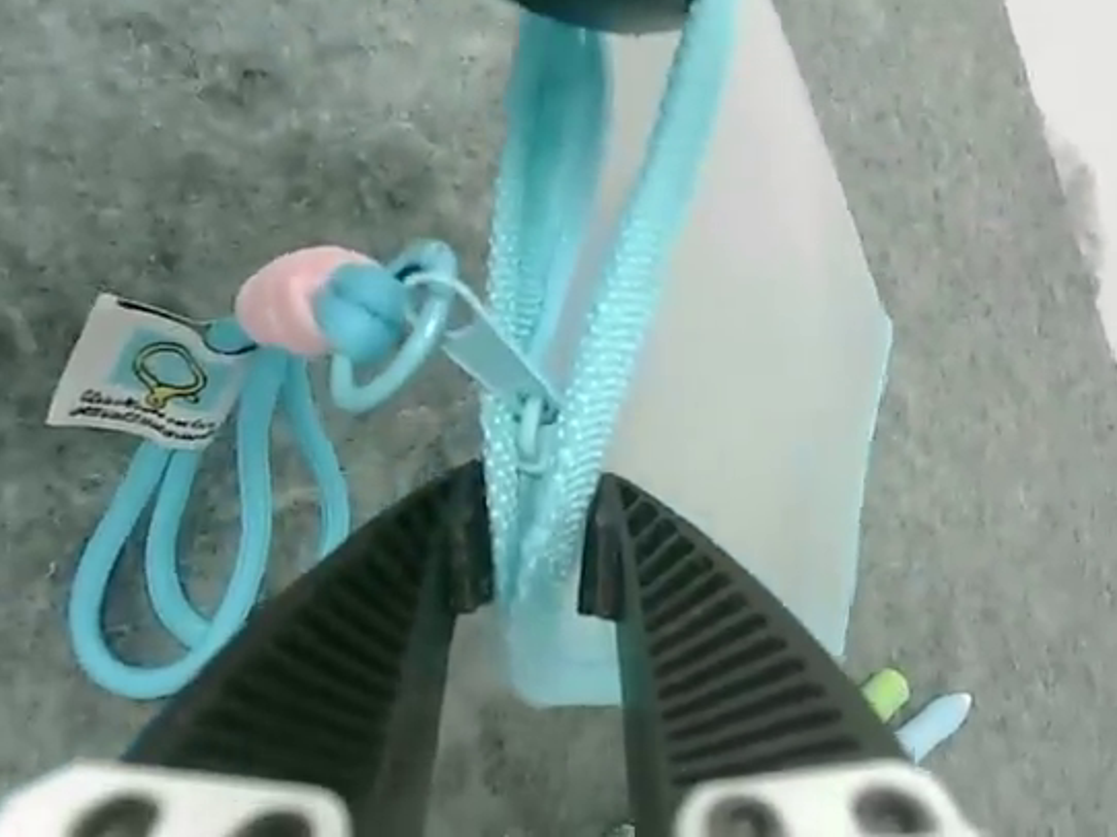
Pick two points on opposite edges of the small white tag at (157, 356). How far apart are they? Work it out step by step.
Physical size ~ 2.6 cm
Edge pixels: (132, 434), (172, 315)
Apparent size = sqrt((172 - 132)**2 + (434 - 315)**2) = 126 px
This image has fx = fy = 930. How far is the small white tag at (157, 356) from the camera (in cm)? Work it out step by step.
Depth = focal length * physical size / apparent size = 930 * 2.6 / 126 = 19.2 cm
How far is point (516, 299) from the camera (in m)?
0.117
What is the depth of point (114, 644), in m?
0.184
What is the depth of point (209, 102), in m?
0.217
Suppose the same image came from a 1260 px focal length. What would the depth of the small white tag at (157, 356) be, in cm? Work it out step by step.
Depth = focal length * physical size / apparent size = 1260 * 2.6 / 126 = 26.0 cm
